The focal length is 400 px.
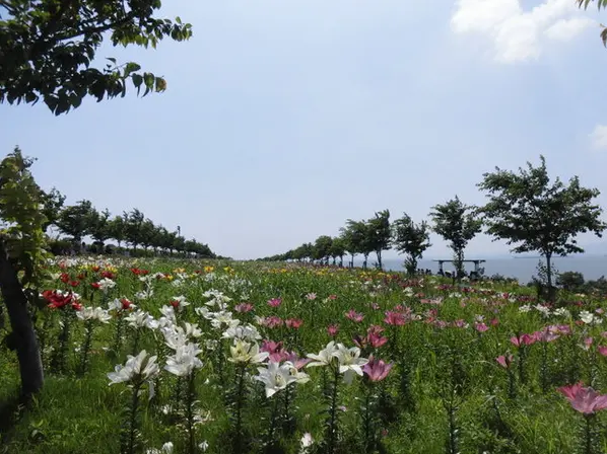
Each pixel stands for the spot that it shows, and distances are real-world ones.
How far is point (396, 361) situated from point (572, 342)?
2157 mm

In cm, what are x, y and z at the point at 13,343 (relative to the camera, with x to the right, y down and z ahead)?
(-222, 89, 305)

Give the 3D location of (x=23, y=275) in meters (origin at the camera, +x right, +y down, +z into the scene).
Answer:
(-2.23, 0.39, 3.17)

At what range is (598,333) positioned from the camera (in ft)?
19.8

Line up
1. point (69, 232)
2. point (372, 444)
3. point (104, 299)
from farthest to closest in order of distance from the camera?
point (69, 232) > point (104, 299) > point (372, 444)

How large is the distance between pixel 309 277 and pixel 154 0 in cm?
1074

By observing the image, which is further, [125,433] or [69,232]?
[69,232]

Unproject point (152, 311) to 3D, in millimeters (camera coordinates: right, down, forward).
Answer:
(-2529, 1424, 6683)

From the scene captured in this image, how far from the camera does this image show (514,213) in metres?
16.3

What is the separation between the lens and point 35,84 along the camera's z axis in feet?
7.67

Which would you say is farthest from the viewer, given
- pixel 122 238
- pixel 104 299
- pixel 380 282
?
pixel 122 238

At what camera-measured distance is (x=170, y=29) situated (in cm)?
336

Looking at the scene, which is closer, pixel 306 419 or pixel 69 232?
pixel 306 419

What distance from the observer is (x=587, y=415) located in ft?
6.31

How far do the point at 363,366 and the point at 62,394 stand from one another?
8.31ft

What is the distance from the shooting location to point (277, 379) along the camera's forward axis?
211 cm

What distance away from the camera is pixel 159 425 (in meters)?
2.82

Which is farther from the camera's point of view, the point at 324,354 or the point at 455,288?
the point at 455,288

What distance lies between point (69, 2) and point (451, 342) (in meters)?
5.27

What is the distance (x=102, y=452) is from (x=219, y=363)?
56.0 inches

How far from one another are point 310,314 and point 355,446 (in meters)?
4.15

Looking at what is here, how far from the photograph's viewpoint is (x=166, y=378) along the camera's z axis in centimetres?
369

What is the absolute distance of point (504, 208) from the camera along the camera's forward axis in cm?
1664
